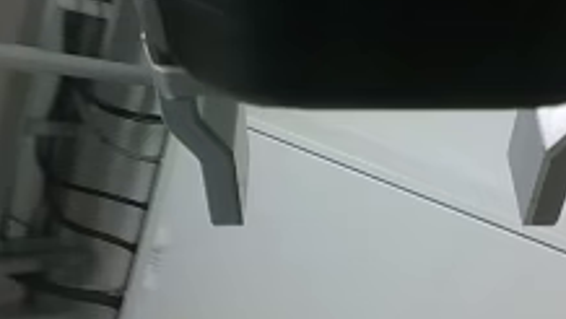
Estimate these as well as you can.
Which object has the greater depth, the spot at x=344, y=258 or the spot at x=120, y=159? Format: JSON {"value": "spot at x=120, y=159"}
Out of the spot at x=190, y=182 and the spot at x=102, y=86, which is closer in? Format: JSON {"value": "spot at x=190, y=182"}
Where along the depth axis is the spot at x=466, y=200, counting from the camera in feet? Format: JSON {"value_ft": 4.2}
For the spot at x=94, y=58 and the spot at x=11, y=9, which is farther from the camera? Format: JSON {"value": "spot at x=11, y=9"}
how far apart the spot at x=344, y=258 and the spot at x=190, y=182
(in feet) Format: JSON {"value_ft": 1.3}
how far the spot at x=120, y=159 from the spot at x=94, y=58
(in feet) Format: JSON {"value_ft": 0.8}
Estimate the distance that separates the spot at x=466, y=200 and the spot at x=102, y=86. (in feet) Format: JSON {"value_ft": 3.4}
